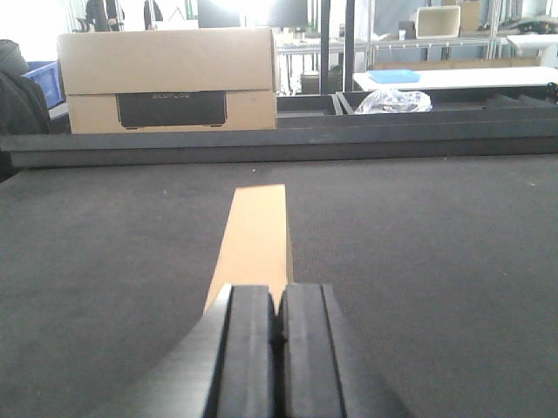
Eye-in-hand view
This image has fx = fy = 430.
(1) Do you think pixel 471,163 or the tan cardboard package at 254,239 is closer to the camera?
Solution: the tan cardboard package at 254,239
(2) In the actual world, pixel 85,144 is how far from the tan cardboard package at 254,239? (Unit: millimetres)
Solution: ~777 millimetres
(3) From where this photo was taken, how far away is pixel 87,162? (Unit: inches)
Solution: ~40.4 inches
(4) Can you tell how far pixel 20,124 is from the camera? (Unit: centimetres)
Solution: ~121.1 centimetres
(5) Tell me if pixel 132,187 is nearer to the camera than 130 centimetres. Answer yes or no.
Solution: yes
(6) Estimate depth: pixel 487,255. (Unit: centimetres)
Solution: ~59.9 centimetres
